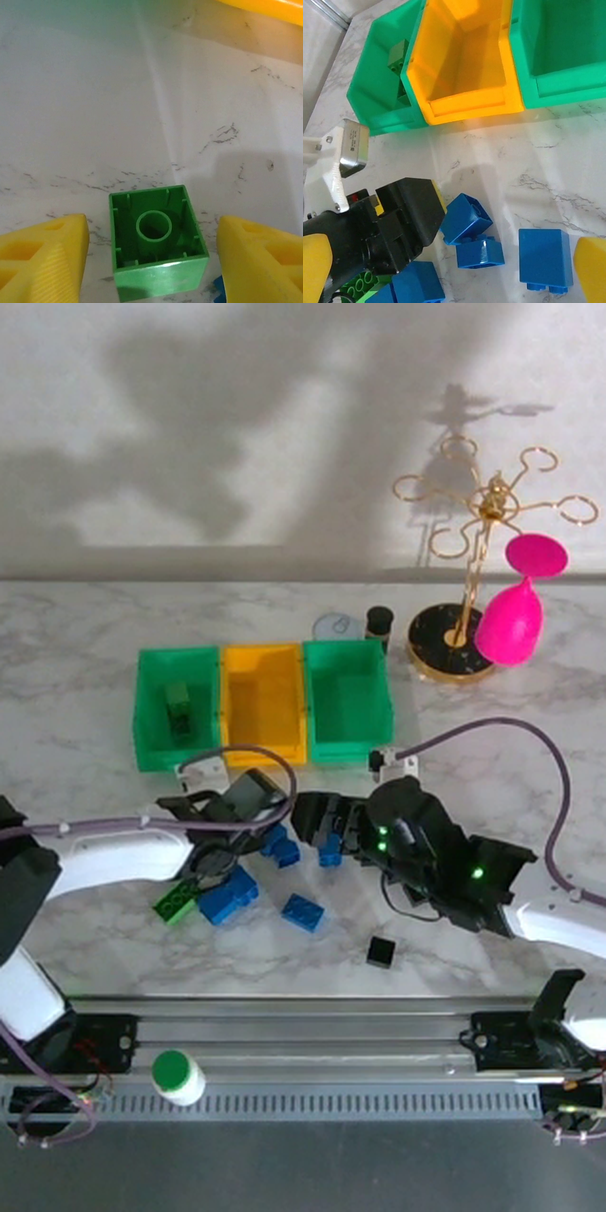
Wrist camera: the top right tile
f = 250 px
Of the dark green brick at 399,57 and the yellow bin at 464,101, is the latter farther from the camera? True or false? False
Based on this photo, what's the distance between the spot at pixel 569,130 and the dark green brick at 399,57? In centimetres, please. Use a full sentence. A string stretched from the spot at pixel 569,130 to the dark green brick at 399,57 would measure 24.5 centimetres.
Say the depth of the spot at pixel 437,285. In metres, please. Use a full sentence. The distance from the camera to the spot at pixel 437,285 is 0.244 metres.
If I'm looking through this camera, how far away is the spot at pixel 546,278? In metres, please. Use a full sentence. Looking through the camera, the spot at pixel 546,278 is about 0.173 metres away.
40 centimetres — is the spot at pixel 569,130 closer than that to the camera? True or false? True
